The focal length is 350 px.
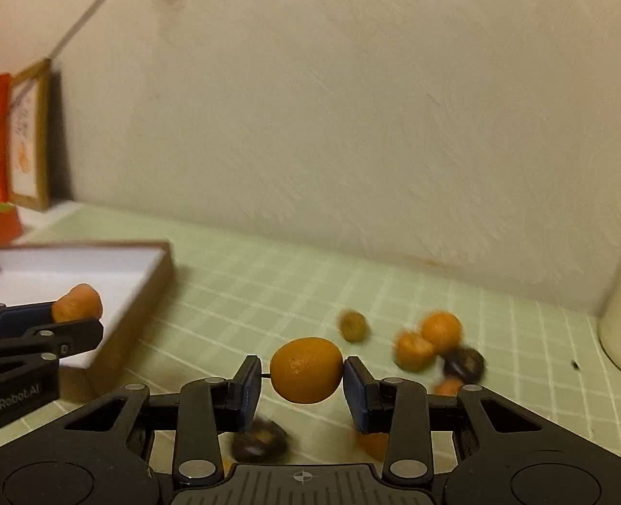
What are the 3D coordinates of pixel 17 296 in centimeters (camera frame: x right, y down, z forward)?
(-38.0, 4.9, 35.2)

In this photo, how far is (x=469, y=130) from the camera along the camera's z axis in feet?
1.202

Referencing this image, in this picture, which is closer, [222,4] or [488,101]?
[488,101]

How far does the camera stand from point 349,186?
1.492 feet

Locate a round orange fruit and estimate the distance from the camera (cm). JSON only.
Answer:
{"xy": [306, 370], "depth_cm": 12.7}

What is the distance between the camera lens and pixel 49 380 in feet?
0.332

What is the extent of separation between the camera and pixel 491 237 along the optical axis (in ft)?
1.321

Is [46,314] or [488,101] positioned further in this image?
[488,101]

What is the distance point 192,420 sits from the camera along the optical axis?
0.071 metres

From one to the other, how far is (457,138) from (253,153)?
0.273 metres

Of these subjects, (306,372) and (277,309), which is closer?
(306,372)

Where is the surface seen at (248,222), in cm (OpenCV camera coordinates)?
(-9.3, -4.5, 54.0)

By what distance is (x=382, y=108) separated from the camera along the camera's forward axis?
1.306 ft

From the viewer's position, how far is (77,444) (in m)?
0.053

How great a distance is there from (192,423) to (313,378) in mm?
63

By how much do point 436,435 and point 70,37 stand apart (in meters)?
0.893

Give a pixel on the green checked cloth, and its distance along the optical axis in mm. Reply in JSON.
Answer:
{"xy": [255, 283], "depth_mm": 402}

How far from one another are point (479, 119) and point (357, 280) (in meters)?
0.236

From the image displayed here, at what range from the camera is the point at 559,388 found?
0.836 ft

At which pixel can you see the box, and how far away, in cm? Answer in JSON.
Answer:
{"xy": [62, 268], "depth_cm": 40.5}
